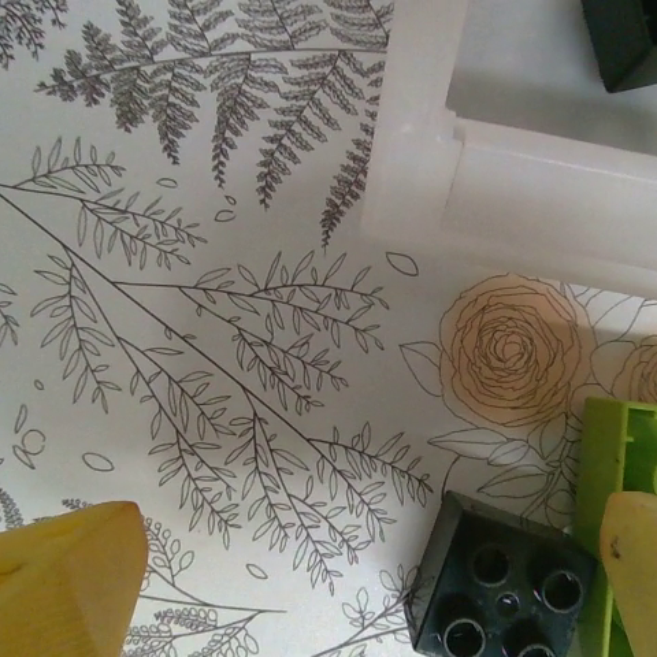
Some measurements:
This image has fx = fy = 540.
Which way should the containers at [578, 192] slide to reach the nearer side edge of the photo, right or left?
right
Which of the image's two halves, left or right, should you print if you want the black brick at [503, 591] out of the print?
left
